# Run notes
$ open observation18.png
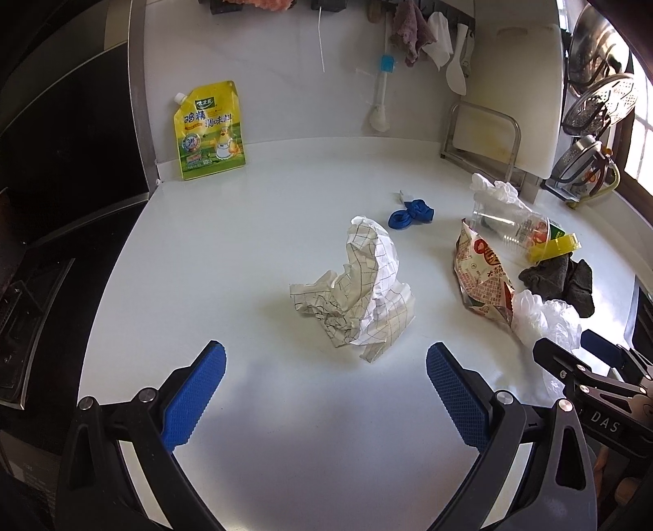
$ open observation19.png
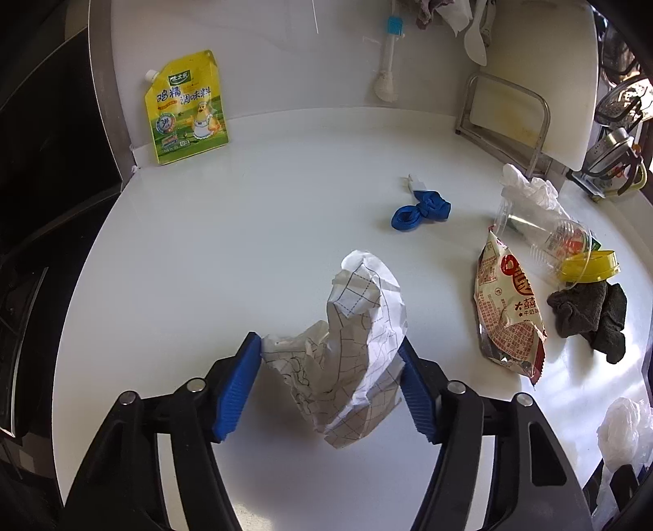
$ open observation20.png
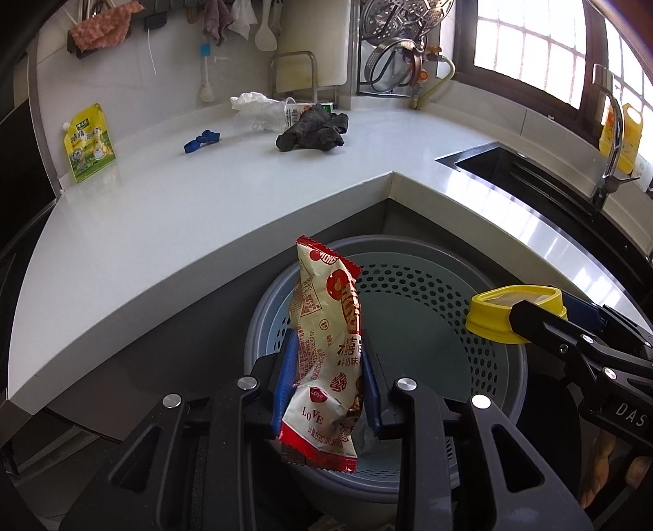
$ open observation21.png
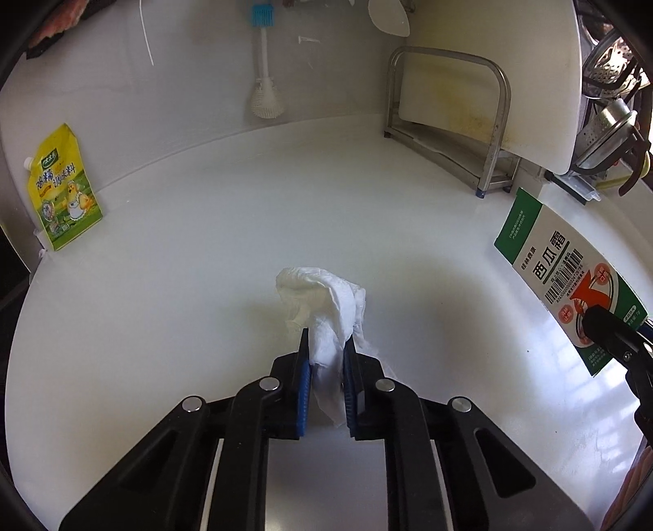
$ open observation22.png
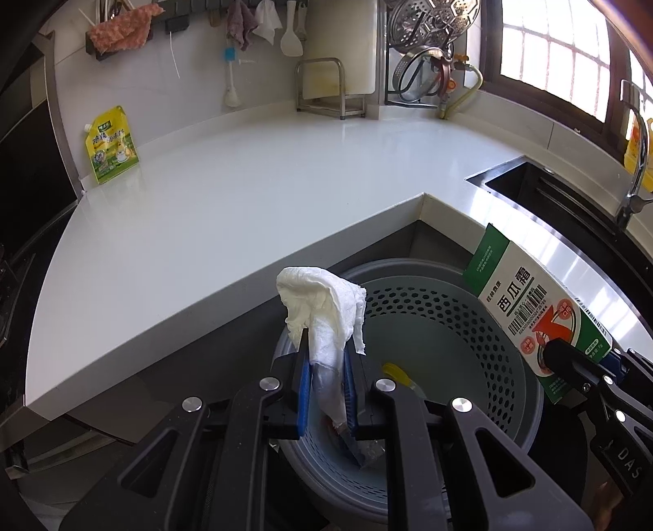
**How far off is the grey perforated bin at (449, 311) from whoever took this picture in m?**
0.292

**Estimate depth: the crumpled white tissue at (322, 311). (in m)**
0.113

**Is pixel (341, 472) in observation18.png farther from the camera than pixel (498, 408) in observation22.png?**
no

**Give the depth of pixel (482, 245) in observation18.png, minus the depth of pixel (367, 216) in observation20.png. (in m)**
-0.085

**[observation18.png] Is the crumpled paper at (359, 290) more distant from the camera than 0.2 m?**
no

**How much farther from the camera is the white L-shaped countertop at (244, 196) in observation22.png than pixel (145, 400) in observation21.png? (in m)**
0.147

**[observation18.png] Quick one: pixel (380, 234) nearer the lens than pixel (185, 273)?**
yes

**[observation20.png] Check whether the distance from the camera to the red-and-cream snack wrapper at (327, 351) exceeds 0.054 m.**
yes

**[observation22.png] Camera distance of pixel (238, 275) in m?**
0.175

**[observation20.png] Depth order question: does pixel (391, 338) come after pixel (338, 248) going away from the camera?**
yes

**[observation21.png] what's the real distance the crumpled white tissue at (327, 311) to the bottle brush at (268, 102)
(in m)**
0.318

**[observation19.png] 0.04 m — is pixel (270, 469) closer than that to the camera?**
no

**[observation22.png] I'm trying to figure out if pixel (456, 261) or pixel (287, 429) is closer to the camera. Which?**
pixel (287, 429)

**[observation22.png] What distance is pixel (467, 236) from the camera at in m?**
0.238

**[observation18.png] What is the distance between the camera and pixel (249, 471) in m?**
0.098

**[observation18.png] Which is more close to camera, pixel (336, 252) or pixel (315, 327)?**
pixel (315, 327)

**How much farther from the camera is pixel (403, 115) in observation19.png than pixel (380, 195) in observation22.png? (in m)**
0.161

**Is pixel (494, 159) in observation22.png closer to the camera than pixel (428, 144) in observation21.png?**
no

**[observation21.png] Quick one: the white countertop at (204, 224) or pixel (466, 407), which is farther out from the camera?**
white countertop at (204, 224)

